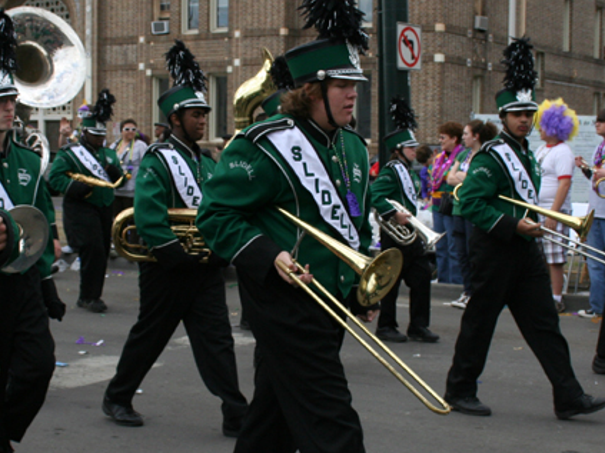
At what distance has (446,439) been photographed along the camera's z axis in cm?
594

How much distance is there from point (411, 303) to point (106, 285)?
4.95 meters

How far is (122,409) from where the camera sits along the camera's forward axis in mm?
6273

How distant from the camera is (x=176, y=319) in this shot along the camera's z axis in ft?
20.5

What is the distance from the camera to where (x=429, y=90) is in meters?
28.4

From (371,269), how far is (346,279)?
307 millimetres

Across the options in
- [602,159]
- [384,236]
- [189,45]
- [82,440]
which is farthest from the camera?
[189,45]

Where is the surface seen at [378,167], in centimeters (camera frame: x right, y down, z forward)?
(83, -65, 1081)

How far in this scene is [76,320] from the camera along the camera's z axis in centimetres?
1004

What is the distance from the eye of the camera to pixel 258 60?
29.9 m

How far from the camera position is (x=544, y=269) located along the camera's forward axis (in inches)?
257

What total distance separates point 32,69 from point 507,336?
423 inches

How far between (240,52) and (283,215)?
2667cm

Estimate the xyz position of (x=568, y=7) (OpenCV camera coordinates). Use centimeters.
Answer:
(957, -788, 3539)

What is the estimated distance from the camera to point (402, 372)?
7727 mm

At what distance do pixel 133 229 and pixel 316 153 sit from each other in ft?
14.0

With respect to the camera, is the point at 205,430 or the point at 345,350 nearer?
the point at 205,430

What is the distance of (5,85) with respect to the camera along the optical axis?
597 centimetres

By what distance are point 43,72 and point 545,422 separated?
13.0 meters

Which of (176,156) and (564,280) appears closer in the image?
(176,156)

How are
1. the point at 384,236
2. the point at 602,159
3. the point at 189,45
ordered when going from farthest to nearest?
the point at 189,45 → the point at 602,159 → the point at 384,236

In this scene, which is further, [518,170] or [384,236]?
[384,236]

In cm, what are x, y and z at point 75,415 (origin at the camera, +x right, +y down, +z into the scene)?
(-150, 125, 647)
